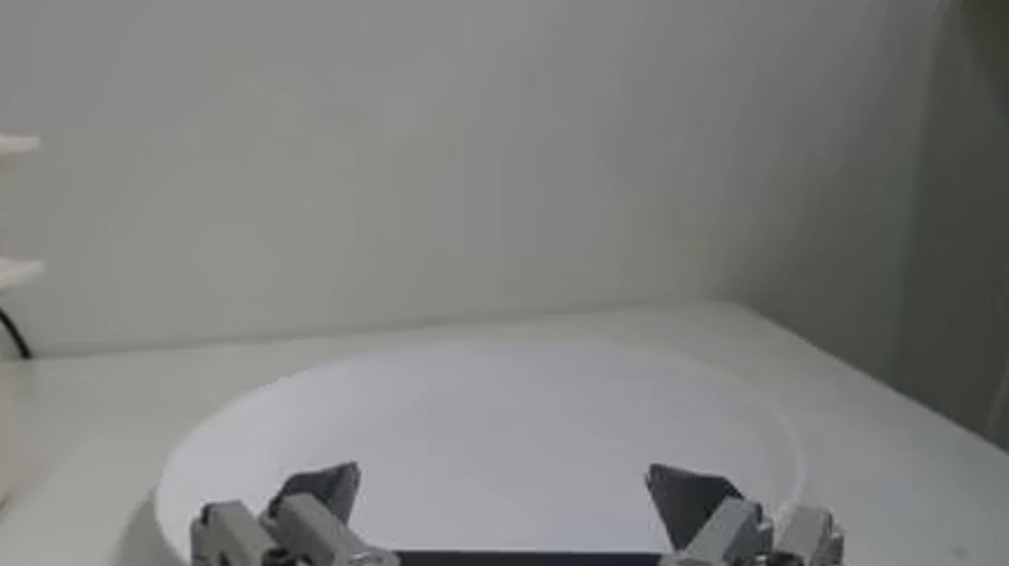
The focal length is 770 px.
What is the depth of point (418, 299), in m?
0.720
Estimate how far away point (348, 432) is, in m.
0.460
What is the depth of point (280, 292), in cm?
70.2
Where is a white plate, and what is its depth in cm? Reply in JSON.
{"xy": [504, 436], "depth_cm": 45.6}
